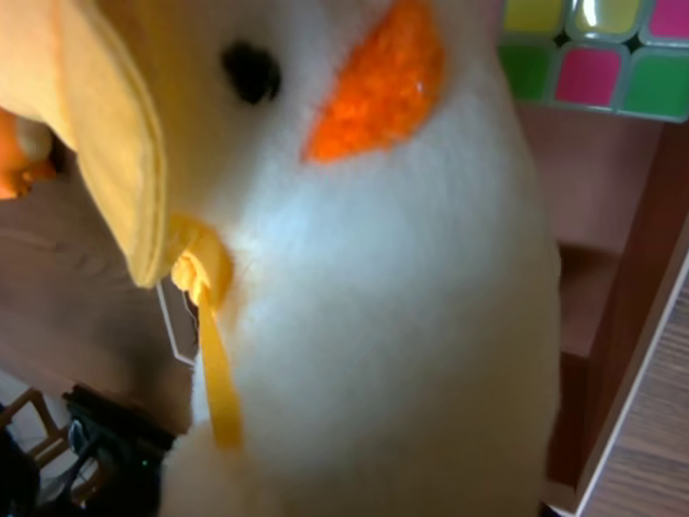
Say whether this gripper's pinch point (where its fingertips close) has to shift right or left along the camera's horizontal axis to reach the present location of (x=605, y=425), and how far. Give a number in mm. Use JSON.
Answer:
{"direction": "right", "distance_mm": 81}

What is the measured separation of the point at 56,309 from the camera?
0.484 meters

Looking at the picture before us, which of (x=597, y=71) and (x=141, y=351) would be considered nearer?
(x=597, y=71)

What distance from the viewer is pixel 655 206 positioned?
0.154m

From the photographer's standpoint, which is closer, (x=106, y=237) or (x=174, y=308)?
(x=174, y=308)

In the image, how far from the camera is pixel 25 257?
0.467 m

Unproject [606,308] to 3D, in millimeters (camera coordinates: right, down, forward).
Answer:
(120, 23, 211)

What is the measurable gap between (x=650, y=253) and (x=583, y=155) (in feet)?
0.205

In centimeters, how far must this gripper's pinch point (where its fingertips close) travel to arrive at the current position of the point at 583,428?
13.6

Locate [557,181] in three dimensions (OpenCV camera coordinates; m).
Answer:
(0.092, -0.033, 0.199)

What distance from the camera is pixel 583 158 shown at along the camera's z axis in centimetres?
19.1

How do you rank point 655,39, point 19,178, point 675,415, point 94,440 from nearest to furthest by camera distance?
1. point 655,39
2. point 675,415
3. point 19,178
4. point 94,440

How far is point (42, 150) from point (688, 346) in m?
0.407

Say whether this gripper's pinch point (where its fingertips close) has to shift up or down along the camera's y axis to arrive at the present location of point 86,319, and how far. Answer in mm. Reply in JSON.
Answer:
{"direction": "down", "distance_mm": 26}

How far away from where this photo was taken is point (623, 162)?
0.605ft

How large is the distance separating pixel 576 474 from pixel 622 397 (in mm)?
52

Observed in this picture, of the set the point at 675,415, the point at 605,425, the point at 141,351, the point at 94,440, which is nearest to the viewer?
the point at 605,425

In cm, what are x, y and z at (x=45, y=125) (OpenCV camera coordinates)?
(-21.2, -9.4, 33.0)

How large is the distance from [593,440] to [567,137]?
0.384 ft

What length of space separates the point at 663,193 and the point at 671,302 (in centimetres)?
4.5

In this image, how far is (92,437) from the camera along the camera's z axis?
50.4cm

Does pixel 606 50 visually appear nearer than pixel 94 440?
Yes

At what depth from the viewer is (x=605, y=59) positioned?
0.405ft

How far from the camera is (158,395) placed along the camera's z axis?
1.519ft

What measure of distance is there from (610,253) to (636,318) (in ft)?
0.239

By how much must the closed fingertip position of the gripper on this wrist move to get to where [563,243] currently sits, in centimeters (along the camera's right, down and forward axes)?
(9.9, -4.1, 11.5)

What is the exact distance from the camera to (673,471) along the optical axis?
23.6 cm
